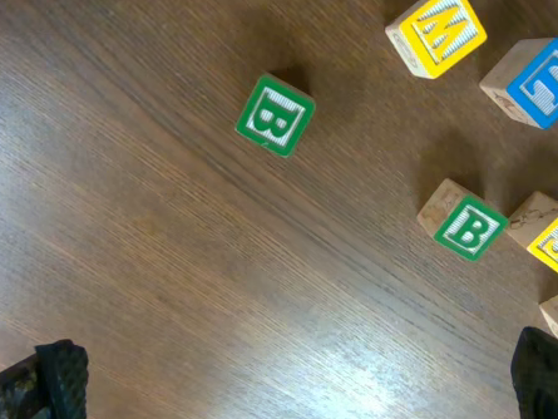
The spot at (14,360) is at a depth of 11.7 inches.
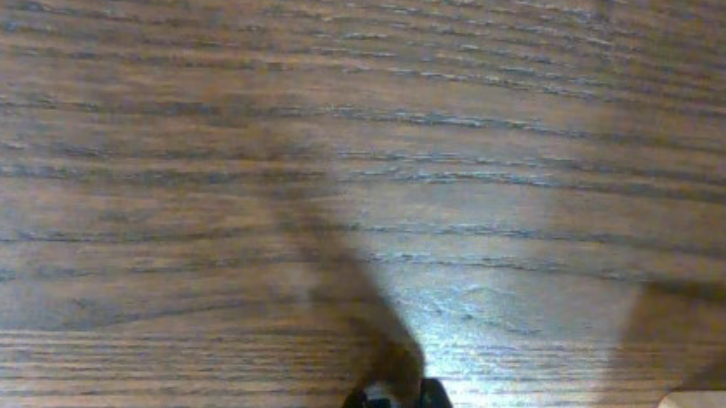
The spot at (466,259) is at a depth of 3.5 inches.
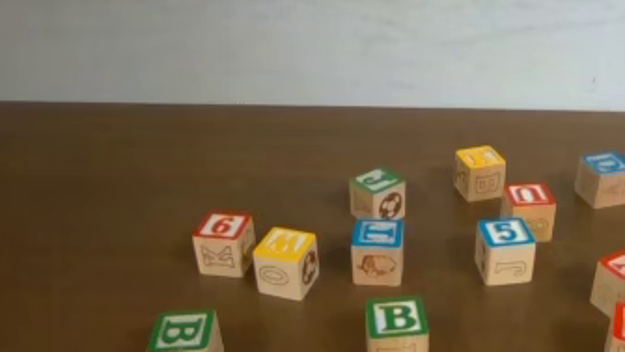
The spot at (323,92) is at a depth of 24.9 inches.
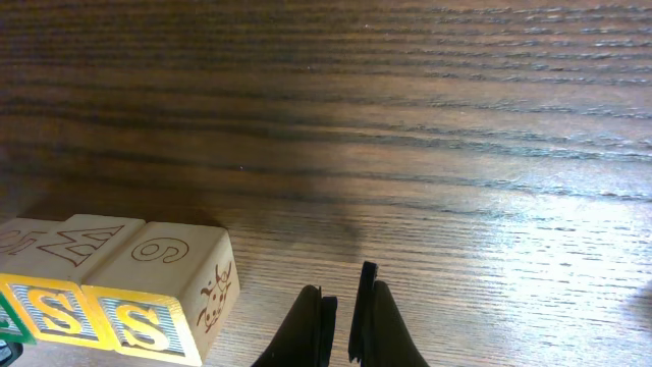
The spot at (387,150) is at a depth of 3.4 inches.
